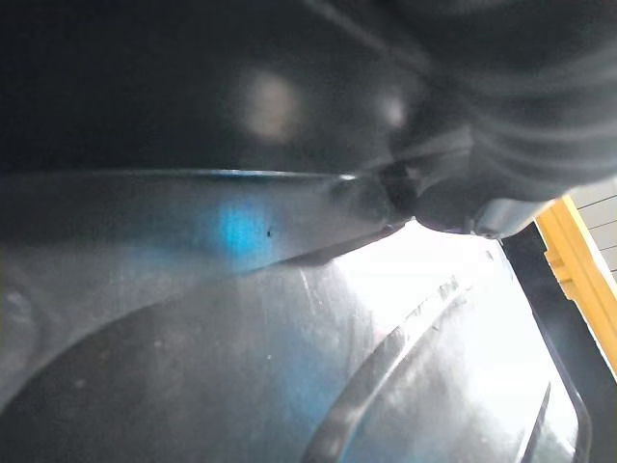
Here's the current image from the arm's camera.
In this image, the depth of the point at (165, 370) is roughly 93 millimeters.
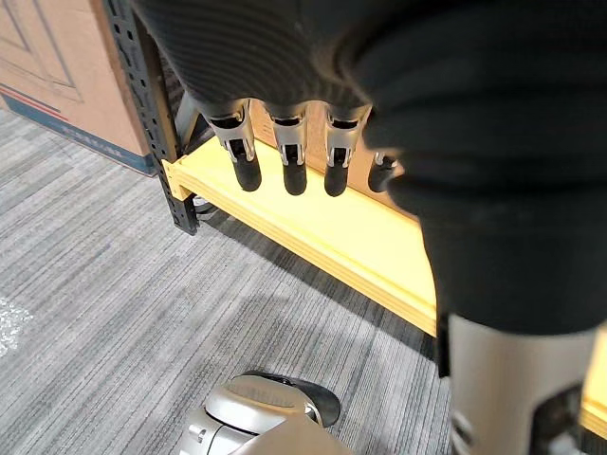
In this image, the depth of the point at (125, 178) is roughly 742 millimeters.
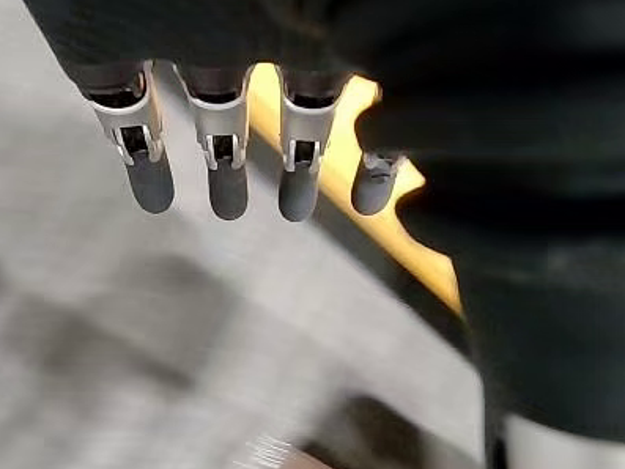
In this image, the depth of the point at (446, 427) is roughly 667 millimeters.
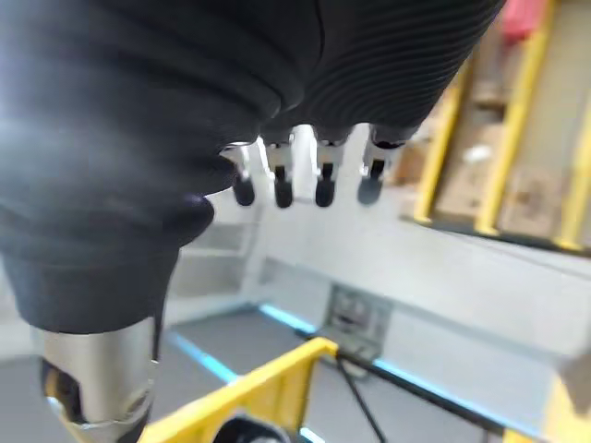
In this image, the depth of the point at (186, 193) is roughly 62 millimeters.
